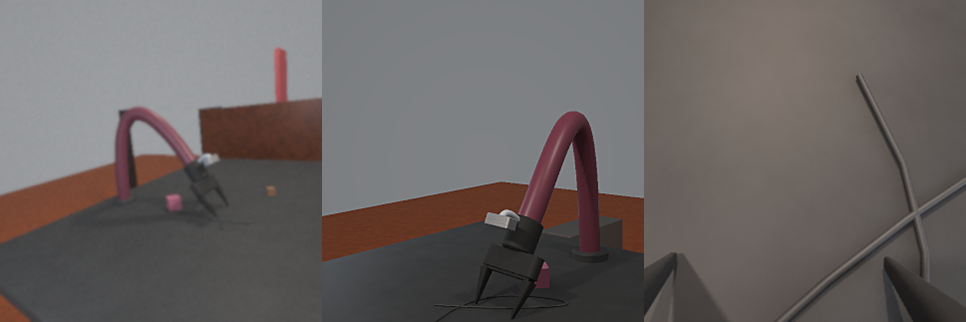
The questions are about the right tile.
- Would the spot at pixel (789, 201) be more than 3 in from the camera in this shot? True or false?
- true
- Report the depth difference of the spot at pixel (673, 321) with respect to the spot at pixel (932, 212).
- about -1.3 in
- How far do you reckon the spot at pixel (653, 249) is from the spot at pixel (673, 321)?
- about 1.3 in
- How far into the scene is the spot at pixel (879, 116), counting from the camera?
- about 7.4 in
